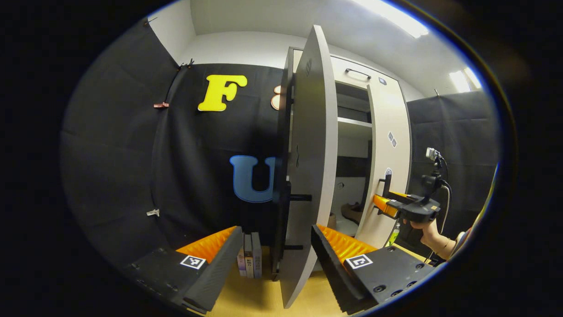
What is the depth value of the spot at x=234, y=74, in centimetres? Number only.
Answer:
85.8
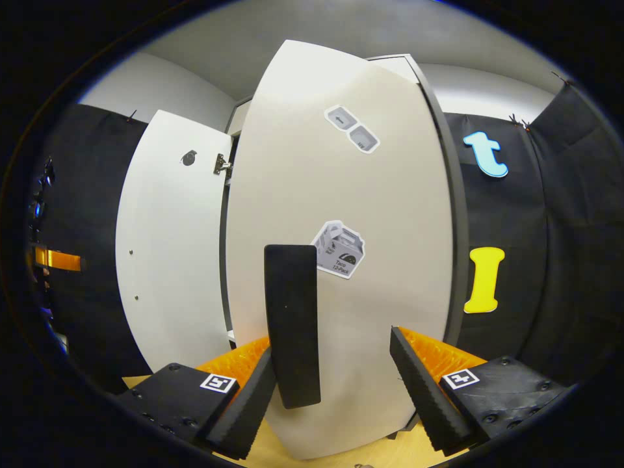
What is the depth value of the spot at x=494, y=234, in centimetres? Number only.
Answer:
60.6
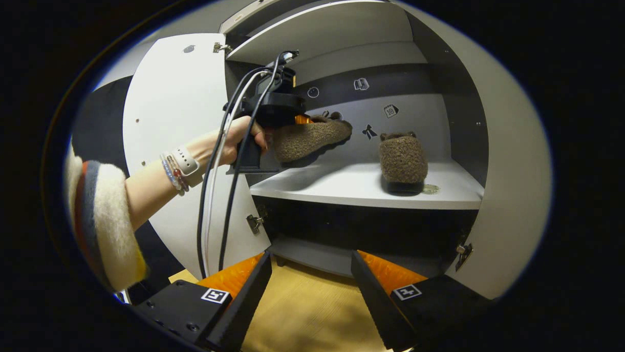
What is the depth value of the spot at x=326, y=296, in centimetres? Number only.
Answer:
33.1
